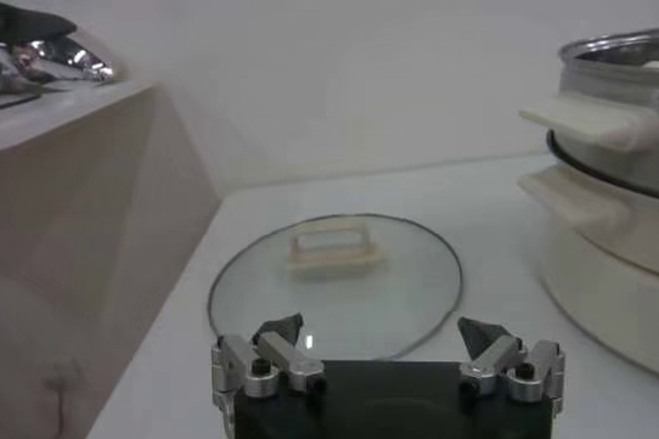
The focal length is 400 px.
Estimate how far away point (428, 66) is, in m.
0.633
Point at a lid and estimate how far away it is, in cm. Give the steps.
Pixel: (362, 270)
Opposite edges: (212, 286), (461, 286)
Apparent size = 461 - 212 = 249 px
Actual size ≈ 28.1 cm
Depth = focal length · actual size / apparent size = 400 · 28.1 / 249 = 45.1 cm
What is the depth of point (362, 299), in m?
0.420
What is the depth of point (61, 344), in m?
0.859
